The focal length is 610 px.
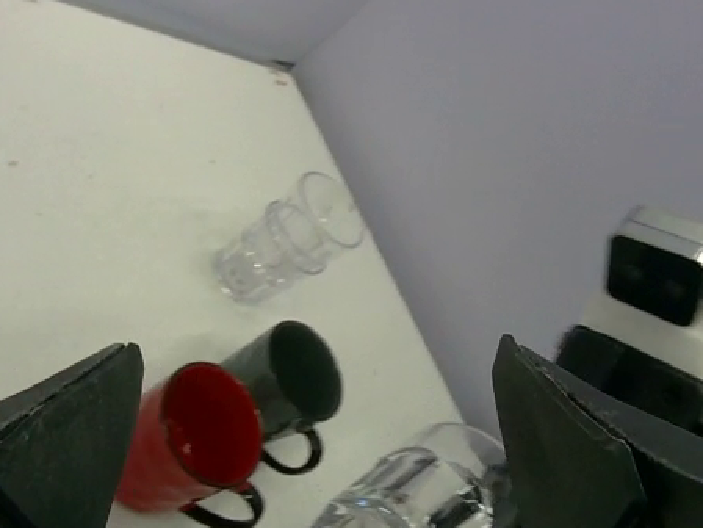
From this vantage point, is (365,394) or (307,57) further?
(307,57)

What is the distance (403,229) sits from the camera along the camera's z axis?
0.954 meters

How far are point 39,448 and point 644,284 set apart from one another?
24.3 centimetres

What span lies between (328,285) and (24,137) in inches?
14.98

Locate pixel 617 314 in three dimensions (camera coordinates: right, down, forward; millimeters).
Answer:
(119, 22, 273)

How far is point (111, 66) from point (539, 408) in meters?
0.660

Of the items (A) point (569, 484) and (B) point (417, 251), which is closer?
(A) point (569, 484)

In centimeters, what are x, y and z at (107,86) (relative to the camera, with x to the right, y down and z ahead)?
(-25.1, -18.2, 62.3)

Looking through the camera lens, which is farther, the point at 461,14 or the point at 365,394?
the point at 461,14

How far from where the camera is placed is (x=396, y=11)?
0.938 meters

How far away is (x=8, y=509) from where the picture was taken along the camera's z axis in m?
0.079

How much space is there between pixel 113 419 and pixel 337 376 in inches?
16.97

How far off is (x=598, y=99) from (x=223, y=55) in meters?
0.507

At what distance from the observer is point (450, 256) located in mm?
918

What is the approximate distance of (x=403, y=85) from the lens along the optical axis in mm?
941

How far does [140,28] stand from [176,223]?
27.2cm

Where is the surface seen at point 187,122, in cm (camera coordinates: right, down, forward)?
(-18.9, -16.2, 70.1)

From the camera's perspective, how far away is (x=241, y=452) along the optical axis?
0.444m

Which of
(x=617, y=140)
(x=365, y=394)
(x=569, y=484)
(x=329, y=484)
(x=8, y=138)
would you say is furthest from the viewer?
(x=617, y=140)

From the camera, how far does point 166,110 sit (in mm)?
683

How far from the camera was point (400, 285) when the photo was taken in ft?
3.155

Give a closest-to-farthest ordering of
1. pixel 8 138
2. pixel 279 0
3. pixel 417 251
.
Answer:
pixel 8 138
pixel 279 0
pixel 417 251

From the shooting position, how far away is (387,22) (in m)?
0.949
